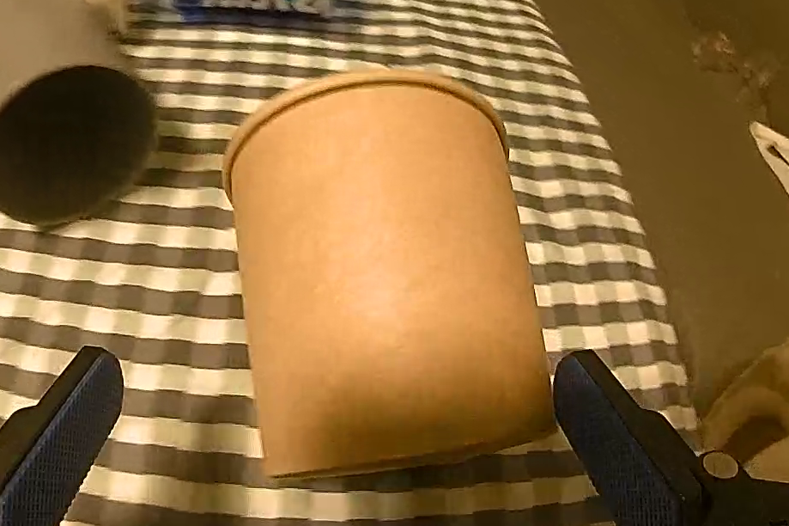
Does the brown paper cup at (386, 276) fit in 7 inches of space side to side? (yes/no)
yes

